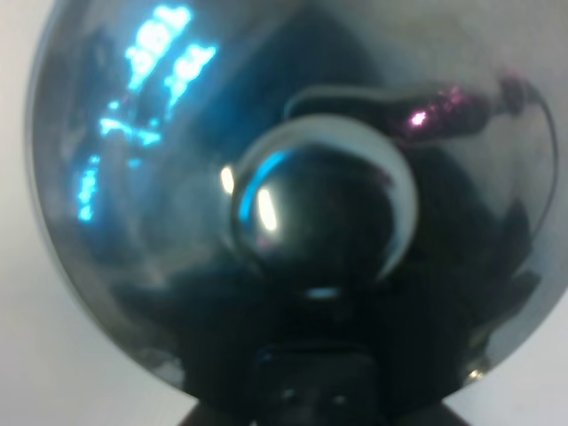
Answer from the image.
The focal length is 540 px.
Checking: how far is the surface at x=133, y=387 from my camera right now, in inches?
10.5 in.

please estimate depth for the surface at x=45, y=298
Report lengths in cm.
23.6 cm.

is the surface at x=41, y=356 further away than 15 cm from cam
Yes.

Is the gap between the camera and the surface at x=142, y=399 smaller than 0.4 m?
Yes.

